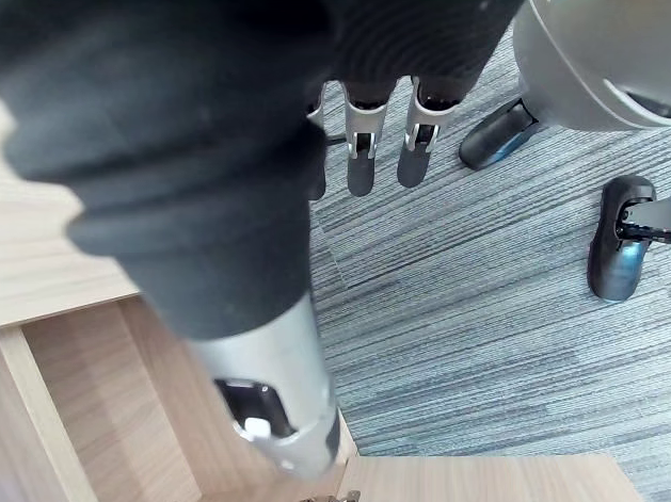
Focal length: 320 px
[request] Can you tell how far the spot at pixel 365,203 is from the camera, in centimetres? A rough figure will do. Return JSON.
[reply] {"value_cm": 61}
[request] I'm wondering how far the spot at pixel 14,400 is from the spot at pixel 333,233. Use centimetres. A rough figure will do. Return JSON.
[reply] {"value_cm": 49}
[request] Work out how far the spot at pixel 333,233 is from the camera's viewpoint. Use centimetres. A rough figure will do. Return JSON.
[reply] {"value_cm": 63}
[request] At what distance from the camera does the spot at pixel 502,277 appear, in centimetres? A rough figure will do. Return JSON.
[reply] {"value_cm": 56}
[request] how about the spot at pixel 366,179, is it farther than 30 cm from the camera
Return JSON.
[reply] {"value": false}
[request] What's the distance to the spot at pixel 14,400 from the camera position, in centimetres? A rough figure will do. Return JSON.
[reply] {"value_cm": 22}
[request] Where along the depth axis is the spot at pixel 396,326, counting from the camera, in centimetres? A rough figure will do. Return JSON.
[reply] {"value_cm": 61}
